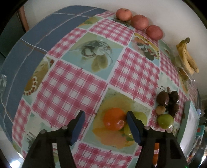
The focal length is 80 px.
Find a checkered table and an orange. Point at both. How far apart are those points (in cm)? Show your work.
Checkered table: pixel (72, 85), depth ≈ 14.0 cm
Orange: pixel (114, 118), depth ≈ 11.2 cm
Offset across the image ≈ 9.1 cm
Depth offset = 14.0 - 11.2 = 2.8 cm
Straight-line distance = √(offset across the image² + depth offset²) = √(9.1² + 2.8²) = 9.5 cm
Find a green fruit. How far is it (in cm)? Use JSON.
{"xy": [165, 121], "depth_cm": 13.2}
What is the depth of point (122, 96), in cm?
15.4
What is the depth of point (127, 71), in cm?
17.0
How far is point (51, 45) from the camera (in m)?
0.150
